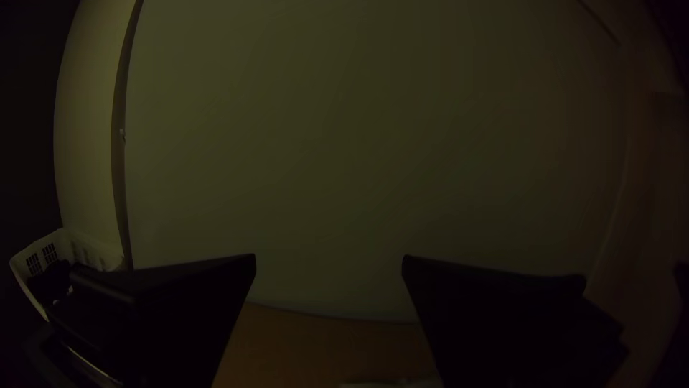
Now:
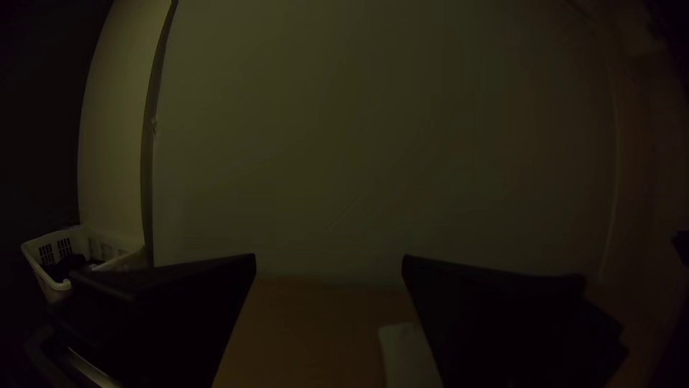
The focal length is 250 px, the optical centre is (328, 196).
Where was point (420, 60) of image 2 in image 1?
[425, 98]
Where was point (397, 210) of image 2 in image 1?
[376, 262]
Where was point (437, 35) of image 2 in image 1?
[451, 66]
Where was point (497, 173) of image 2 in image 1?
[489, 228]
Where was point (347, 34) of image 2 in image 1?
[340, 58]
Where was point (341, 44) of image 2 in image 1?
[330, 72]
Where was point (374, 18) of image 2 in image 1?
[376, 38]
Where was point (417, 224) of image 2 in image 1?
[395, 275]
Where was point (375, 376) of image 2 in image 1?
out of view
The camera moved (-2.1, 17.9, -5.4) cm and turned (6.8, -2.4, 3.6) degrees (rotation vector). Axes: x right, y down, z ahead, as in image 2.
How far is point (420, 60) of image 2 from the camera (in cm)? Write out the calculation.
Match in image 1: (425, 98)
Lens distortion: too large to triangulate
Depth by eye ≈ 51.9 cm
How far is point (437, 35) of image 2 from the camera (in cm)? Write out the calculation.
Match in image 1: (451, 66)
Lens distortion: too large to triangulate
Depth by eye ≈ 49.7 cm
